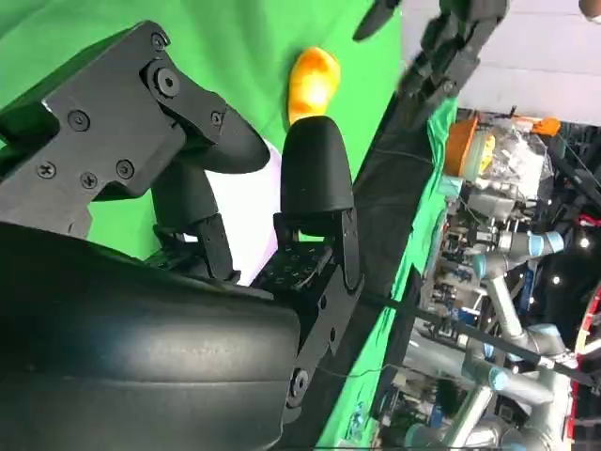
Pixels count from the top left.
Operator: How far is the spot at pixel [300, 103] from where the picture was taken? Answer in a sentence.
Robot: The camera sees the spot at pixel [300, 103] at a depth of 40.6 cm.
